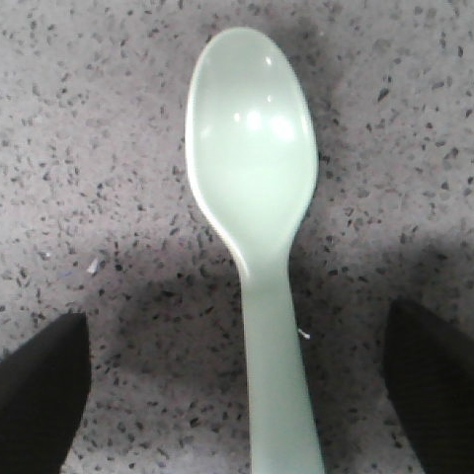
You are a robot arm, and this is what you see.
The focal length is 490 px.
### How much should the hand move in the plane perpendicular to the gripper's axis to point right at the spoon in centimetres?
right: 0.4, then up: 4.4

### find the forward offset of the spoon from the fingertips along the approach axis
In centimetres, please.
2.6

